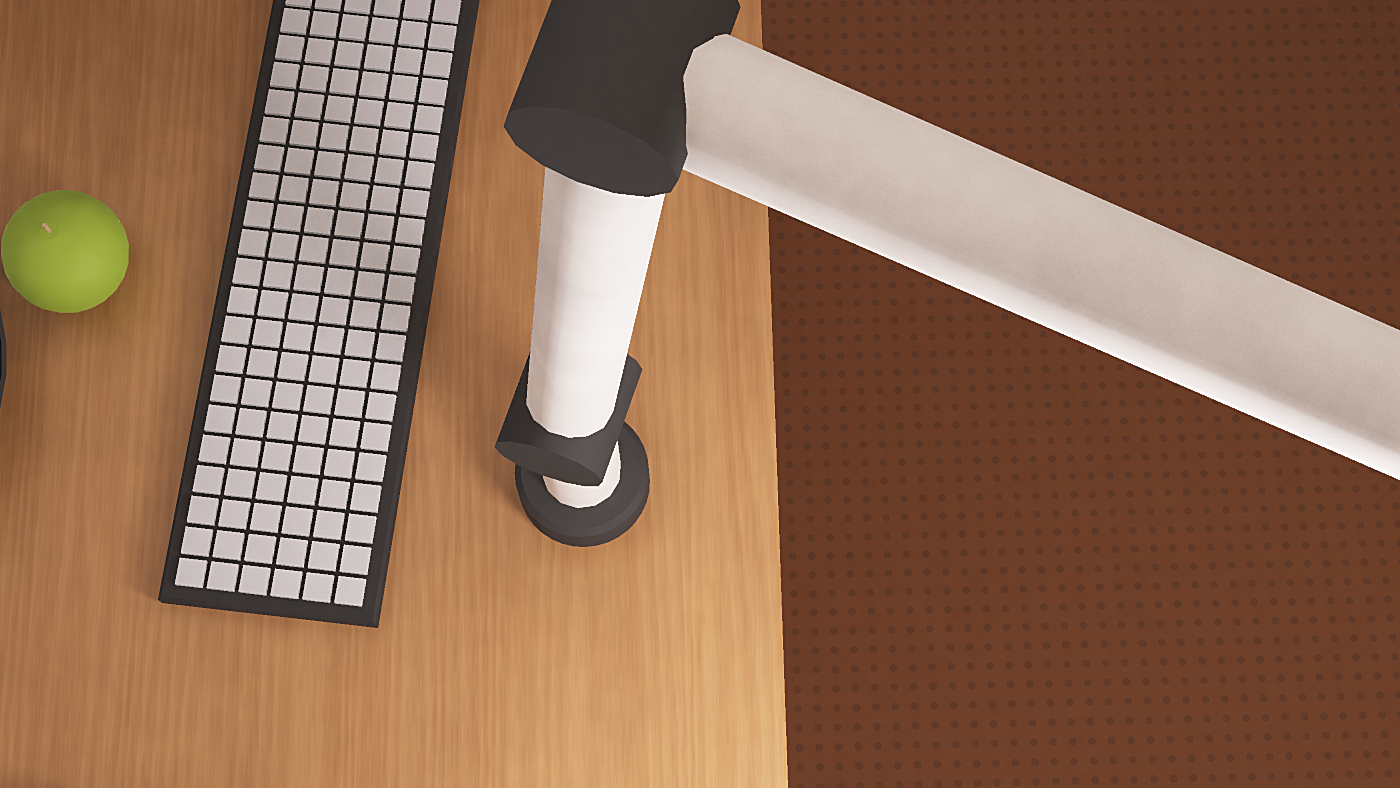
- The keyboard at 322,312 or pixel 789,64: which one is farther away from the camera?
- the keyboard at 322,312
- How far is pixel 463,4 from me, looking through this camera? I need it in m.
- 1.38 m
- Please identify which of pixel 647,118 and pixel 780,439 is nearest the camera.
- pixel 647,118
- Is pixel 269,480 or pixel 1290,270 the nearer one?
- pixel 269,480
